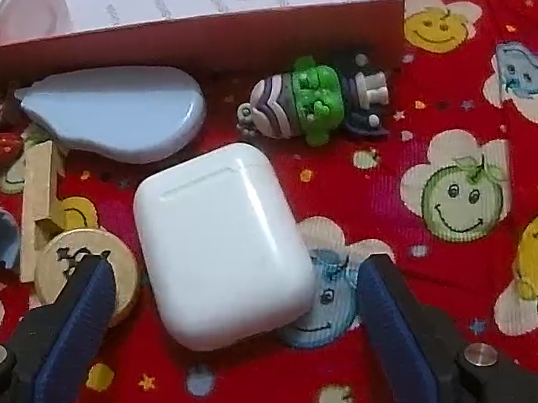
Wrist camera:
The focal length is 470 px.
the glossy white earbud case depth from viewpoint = 114 millimetres
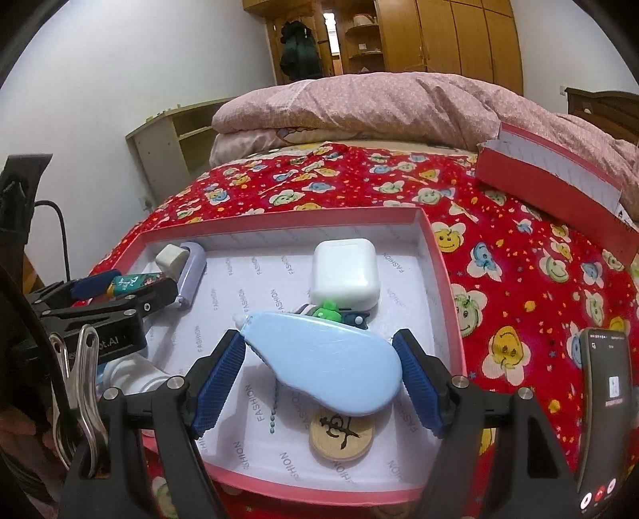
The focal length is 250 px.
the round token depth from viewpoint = 93 millimetres
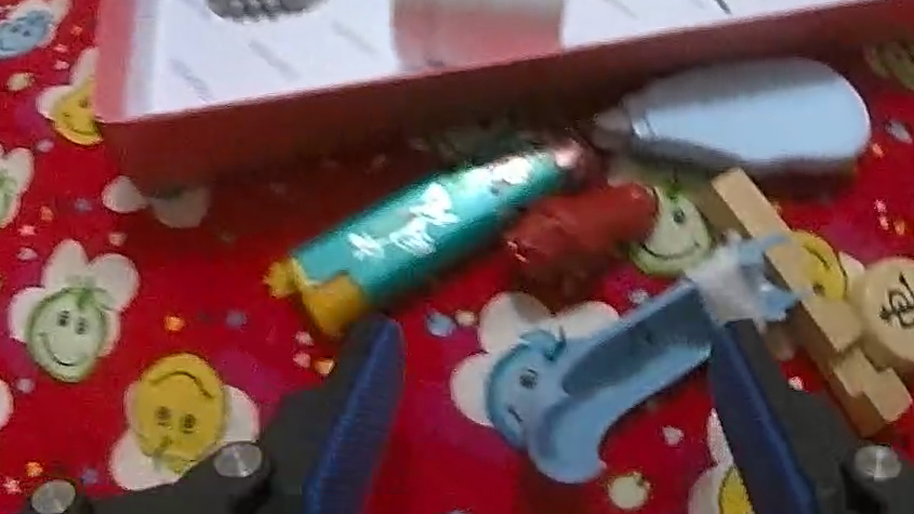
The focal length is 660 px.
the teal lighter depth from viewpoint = 151 millimetres
